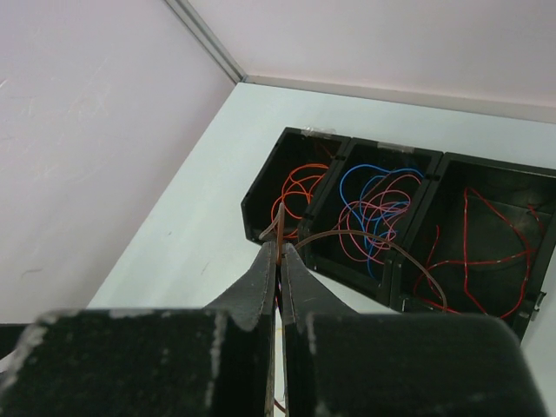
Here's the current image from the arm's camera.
shallower of the spot at (343, 322) and the spot at (85, 301) ... the spot at (343, 322)
the spot at (149, 301) depth from viewpoint ... 62.6 cm
depth at the spot at (44, 287) ... 69.4 cm
the spot at (75, 134) range from camera ... 64.1 cm
